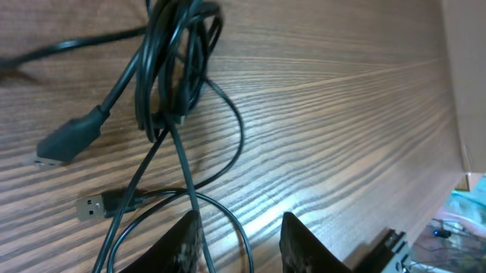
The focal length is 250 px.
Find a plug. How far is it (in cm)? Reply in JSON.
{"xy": [66, 142], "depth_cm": 11.6}
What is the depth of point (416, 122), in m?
0.426
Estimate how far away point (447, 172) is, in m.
0.511
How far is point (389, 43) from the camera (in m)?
0.383
